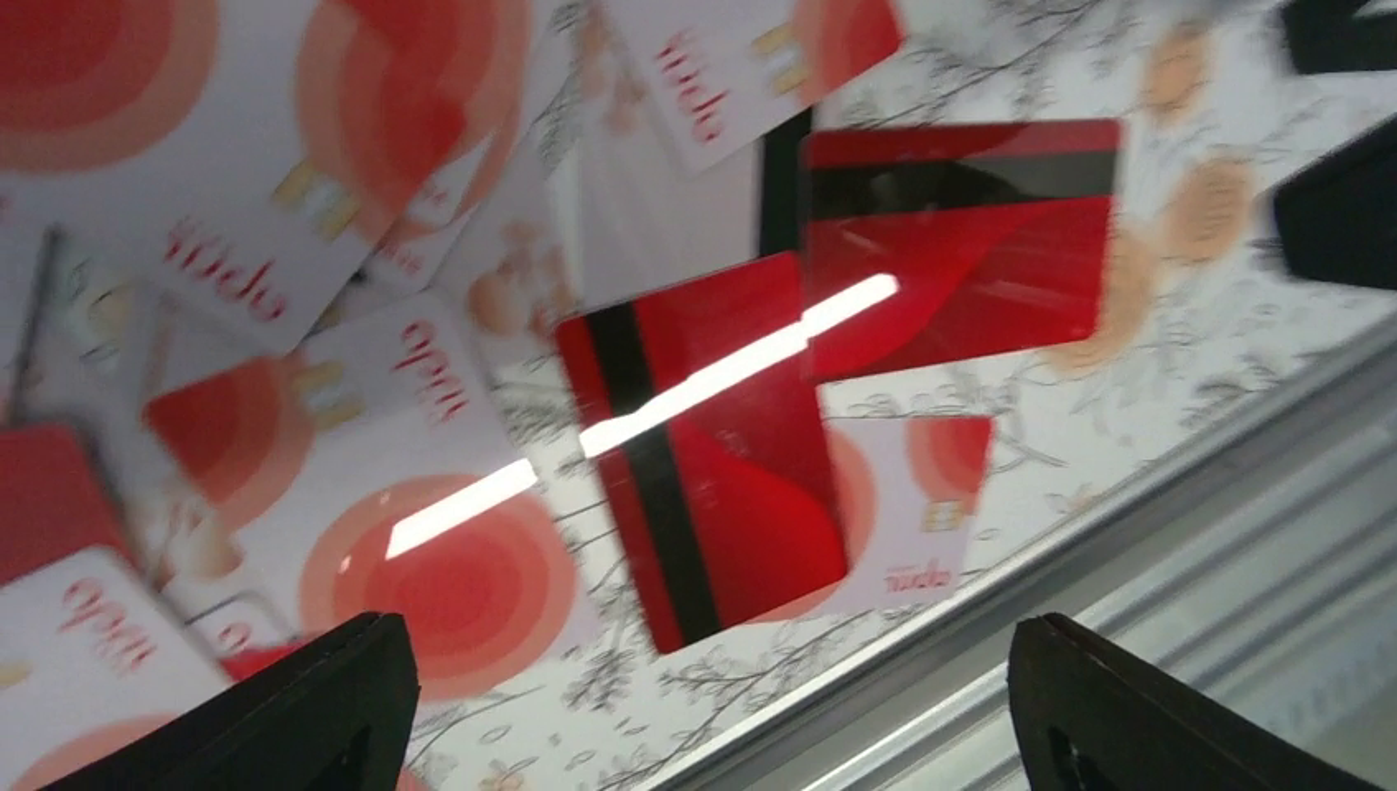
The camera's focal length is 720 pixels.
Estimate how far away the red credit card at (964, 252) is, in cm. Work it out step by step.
Physical size ≈ 5.4 cm
Endpoints: (960, 126), (969, 359)
Apparent size = √((969 − 960)² + (359 − 126)²) = 233 px
Depth = focal length × physical size ÷ apparent size = 720 × 5.4 ÷ 233 = 16.7 cm
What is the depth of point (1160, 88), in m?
0.17
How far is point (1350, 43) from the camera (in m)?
0.14
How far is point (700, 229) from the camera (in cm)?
14.4
